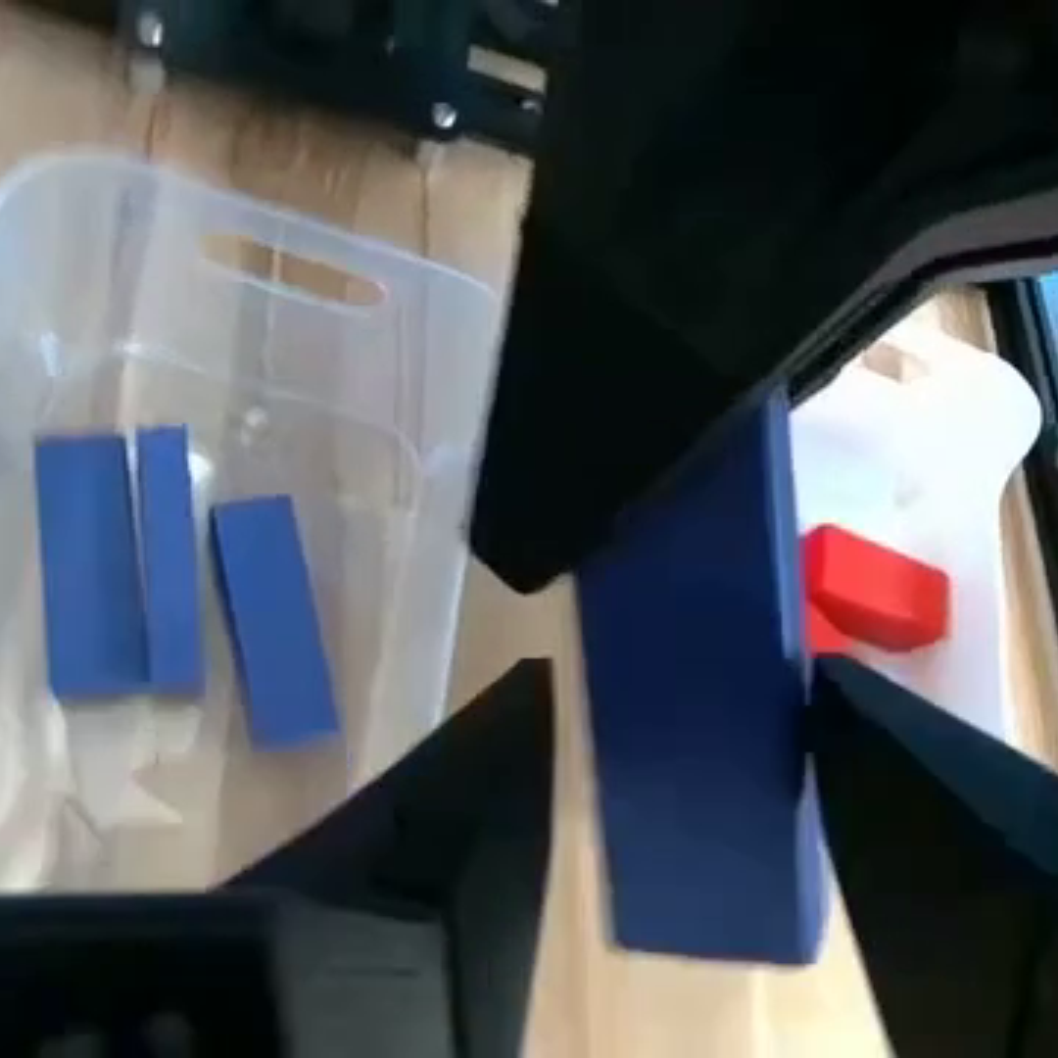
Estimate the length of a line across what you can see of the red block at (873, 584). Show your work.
Actual size ≈ 3.7 cm
Edge pixels: (852, 636), (888, 550)
Apparent size = √((888 − 852)² + (636 − 550)²) = 93 px
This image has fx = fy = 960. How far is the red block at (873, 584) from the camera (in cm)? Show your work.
Distance = focal length × actual size / apparent size = 960 × 3.7 / 93 = 38.2 cm
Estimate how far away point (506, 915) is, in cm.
7.9
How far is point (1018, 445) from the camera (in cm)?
38.2
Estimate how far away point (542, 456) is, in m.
0.088
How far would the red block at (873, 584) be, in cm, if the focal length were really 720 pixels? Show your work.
Distance = focal length × actual size / apparent size = 720 × 3.7 / 93 = 28.6 cm
